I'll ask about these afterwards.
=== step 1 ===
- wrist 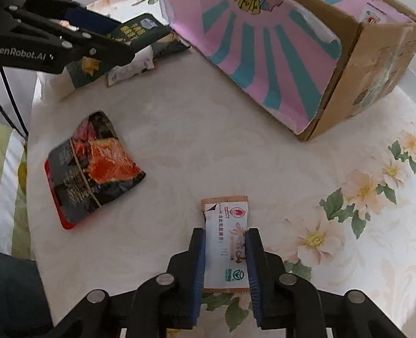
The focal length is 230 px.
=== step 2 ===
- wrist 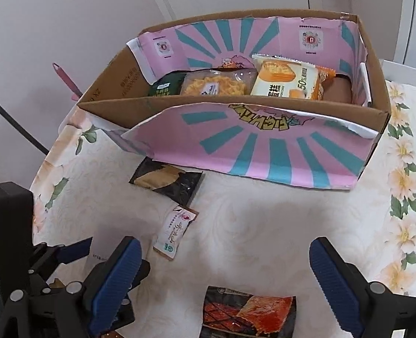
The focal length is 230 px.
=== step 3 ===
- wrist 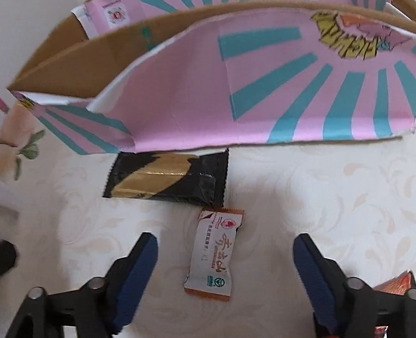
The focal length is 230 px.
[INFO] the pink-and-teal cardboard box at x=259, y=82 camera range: 11.6cm
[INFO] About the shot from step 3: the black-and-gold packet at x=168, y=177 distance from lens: 15.4cm
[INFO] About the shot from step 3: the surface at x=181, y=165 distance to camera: 15.5cm
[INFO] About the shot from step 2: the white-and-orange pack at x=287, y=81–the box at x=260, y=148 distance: 7.9cm
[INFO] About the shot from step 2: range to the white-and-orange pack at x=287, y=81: 20.5cm
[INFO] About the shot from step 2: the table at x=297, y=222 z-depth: 18.9cm
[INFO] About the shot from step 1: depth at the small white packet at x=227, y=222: 12.1cm
